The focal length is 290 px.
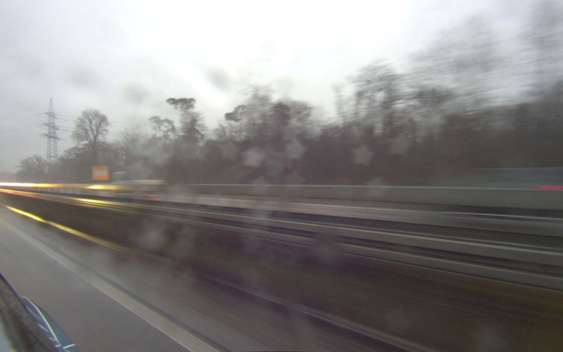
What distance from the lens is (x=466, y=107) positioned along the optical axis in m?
27.8

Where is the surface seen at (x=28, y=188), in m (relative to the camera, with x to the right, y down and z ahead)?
(-16.34, 0.89, 19.26)

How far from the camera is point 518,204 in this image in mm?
2741

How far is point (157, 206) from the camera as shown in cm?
763

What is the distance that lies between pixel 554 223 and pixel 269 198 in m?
3.36

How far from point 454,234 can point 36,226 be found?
12.0 meters

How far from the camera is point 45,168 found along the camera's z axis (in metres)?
4.39

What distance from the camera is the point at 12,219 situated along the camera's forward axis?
12.0 m

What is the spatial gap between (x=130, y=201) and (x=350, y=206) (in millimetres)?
7162

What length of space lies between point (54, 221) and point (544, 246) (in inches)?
483

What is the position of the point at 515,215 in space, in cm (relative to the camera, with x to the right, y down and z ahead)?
(232, 38, 286)

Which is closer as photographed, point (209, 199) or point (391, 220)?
point (391, 220)

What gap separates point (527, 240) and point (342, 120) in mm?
55097

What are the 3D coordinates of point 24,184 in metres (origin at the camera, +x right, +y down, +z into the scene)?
(-17.01, 0.62, 19.69)

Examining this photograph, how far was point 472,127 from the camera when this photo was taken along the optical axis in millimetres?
27784

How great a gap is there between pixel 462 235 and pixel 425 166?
79cm

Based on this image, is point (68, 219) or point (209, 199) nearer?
point (209, 199)

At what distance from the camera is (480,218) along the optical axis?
2.87m

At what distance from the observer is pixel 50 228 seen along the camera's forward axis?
10129 mm

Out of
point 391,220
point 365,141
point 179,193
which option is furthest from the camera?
point 365,141

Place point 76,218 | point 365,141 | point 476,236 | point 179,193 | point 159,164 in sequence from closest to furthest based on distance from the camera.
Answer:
point 476,236
point 179,193
point 76,218
point 365,141
point 159,164

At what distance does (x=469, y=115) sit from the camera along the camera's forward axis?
27665 millimetres

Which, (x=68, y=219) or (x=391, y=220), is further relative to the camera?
(x=68, y=219)
